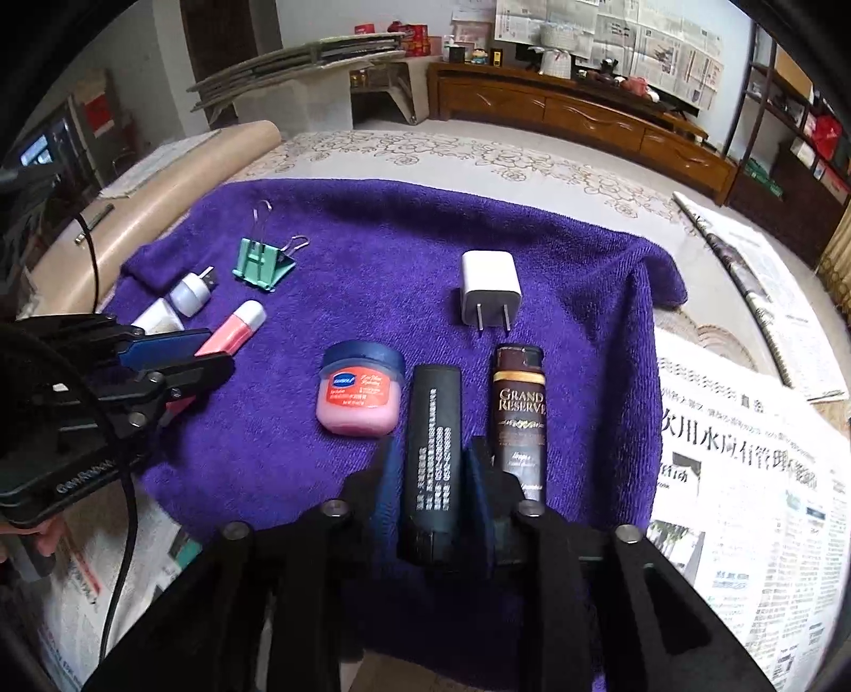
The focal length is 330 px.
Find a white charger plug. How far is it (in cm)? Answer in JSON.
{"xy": [492, 294], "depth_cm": 14.2}
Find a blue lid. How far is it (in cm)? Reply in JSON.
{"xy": [382, 354], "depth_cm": 13.0}
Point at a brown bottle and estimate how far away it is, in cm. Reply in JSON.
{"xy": [518, 402], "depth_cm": 12.8}
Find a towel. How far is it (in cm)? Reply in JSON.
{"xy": [249, 452], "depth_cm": 12.8}
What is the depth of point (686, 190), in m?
1.199
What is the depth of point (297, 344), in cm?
15.9
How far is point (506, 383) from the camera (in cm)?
13.3
